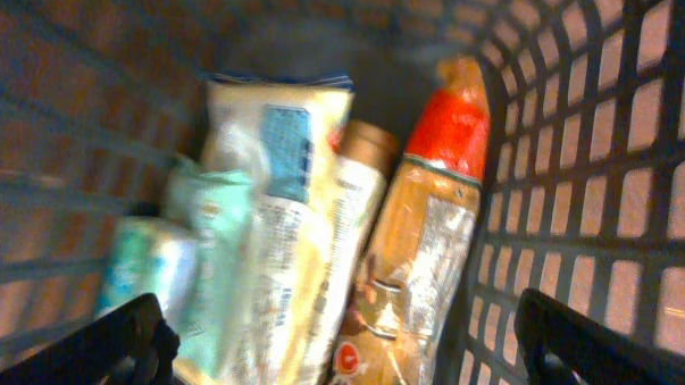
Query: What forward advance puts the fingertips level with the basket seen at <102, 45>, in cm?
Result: About 13.4cm along the axis.
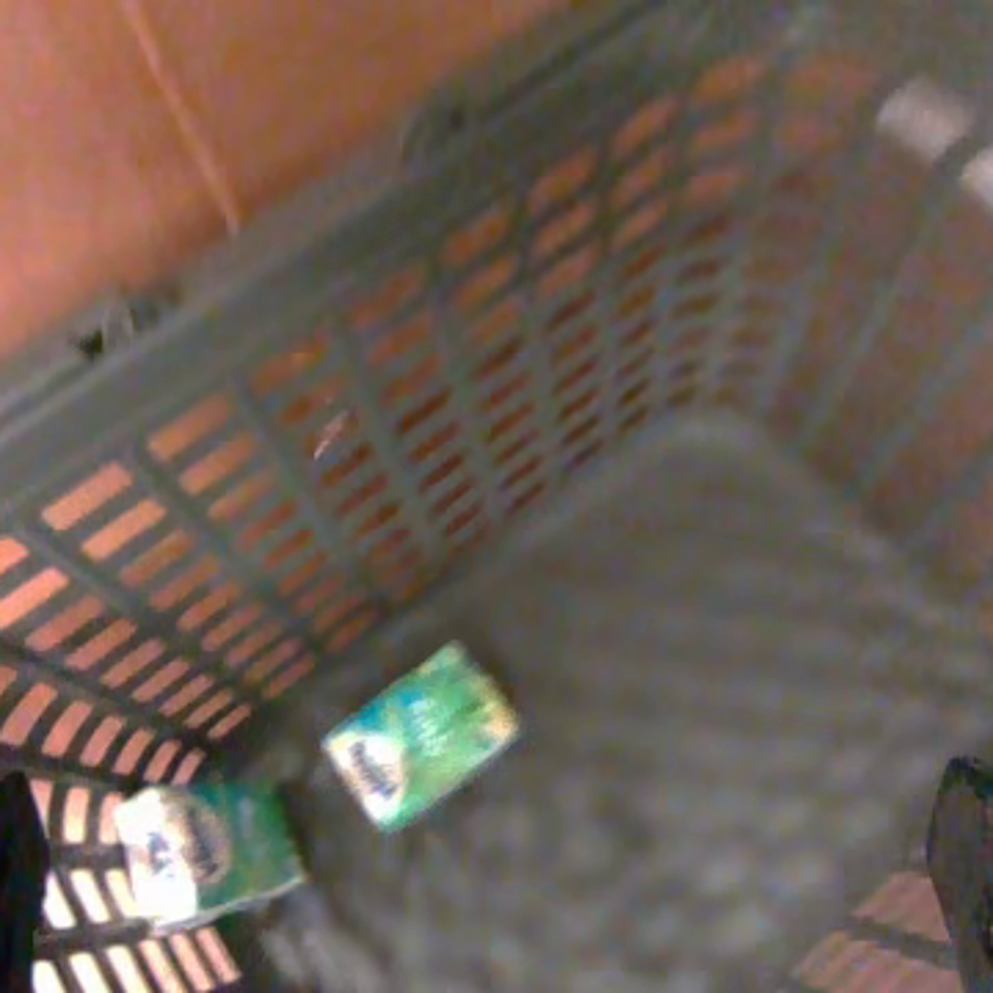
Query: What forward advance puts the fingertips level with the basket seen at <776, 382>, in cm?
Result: About 35.7cm along the axis.
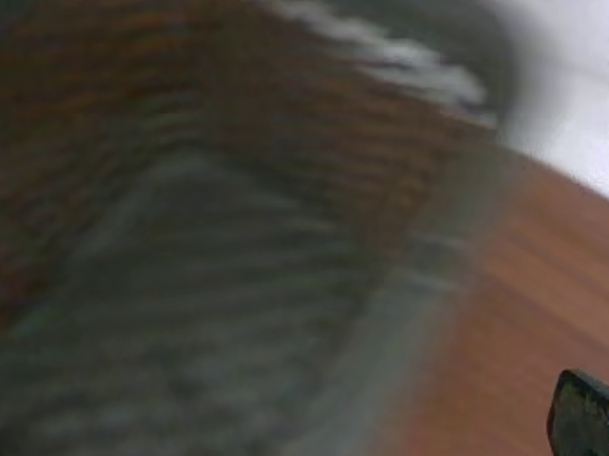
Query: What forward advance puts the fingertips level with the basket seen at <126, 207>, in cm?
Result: About 39.6cm along the axis.
